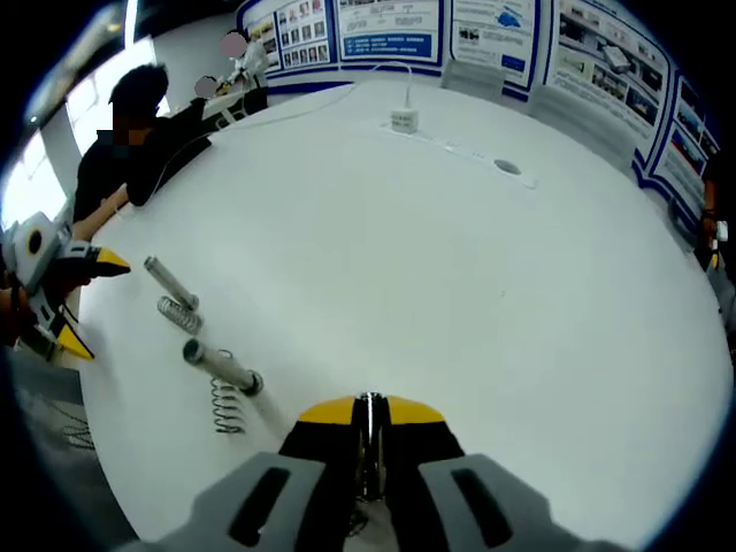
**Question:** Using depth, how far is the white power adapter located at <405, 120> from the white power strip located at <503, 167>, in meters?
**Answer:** 0.16 m

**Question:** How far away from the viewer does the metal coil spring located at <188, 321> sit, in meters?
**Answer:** 0.15 m

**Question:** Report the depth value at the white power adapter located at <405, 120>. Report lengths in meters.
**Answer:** 0.30 m

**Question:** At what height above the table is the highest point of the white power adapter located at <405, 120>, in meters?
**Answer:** 0.04 m

